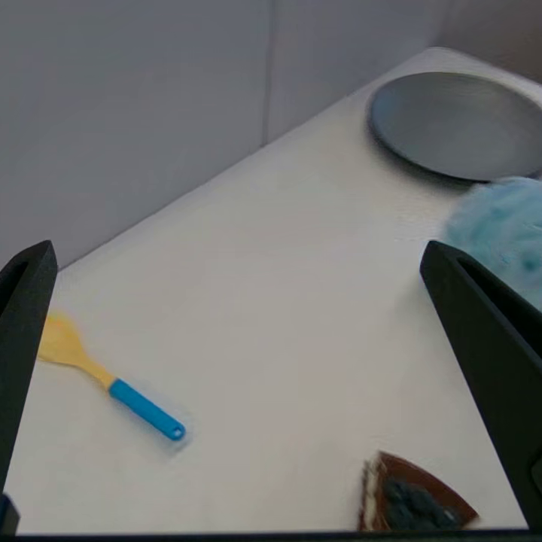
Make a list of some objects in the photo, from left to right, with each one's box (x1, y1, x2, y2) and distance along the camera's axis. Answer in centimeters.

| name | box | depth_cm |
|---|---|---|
| yellow and blue spoon | [38, 315, 185, 441] | 44.3 |
| brown pie slice | [358, 451, 478, 531] | 32.9 |

